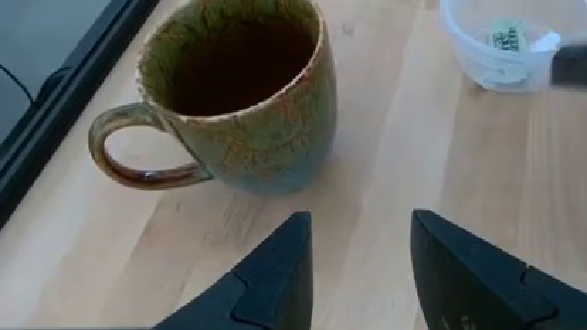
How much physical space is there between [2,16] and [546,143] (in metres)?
2.36

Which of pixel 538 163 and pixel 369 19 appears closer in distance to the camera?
pixel 538 163

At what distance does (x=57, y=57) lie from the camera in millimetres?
1806

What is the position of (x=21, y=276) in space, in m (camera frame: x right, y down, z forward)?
(-0.184, 0.076, 0.322)

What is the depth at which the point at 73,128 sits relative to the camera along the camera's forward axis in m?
0.38

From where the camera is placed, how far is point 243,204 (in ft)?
1.03

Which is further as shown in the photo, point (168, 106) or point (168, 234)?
point (168, 234)

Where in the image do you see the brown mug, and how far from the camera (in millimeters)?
[237,77], 294 millimeters

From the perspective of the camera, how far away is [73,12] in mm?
1943

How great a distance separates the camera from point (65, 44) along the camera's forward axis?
183.8 cm

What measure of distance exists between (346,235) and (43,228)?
21.9cm

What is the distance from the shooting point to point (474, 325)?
0.07 m

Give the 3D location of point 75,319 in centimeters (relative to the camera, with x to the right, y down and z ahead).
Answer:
(-13.5, 9.6, 29.6)

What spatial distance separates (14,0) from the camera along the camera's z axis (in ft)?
6.83

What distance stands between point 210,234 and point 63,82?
19.6cm

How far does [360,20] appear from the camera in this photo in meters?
0.38

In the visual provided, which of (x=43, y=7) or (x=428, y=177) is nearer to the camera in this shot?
(x=428, y=177)

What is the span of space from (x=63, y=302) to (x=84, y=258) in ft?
0.10
